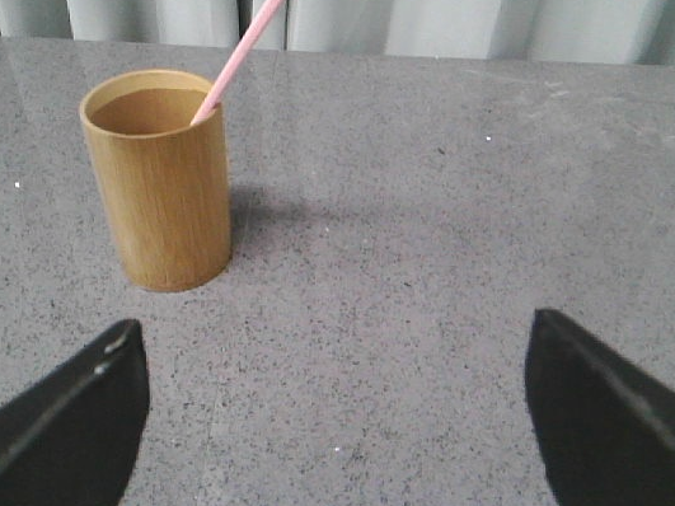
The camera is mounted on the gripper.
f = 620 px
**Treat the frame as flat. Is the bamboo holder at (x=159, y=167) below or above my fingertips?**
above

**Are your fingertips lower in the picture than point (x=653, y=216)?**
yes

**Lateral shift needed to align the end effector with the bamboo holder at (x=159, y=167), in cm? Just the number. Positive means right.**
-10.6

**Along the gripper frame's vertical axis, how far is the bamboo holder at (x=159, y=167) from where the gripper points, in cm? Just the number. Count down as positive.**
4.3

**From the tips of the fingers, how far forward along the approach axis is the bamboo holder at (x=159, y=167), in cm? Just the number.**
24.2

